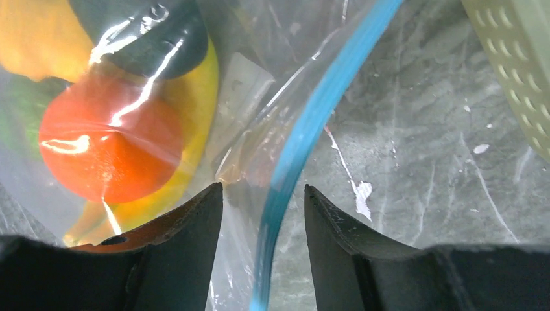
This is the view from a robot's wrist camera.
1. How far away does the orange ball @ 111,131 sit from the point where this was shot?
The depth at the orange ball @ 111,131 is 0.148 m.
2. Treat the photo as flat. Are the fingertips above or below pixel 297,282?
In the photo, the fingertips are above pixel 297,282.
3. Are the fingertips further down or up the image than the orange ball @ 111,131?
In the image, the fingertips appear further down.
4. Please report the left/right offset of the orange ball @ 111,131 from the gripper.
The arm's lateral step to align the jaws with the orange ball @ 111,131 is 0.081 m to the left.
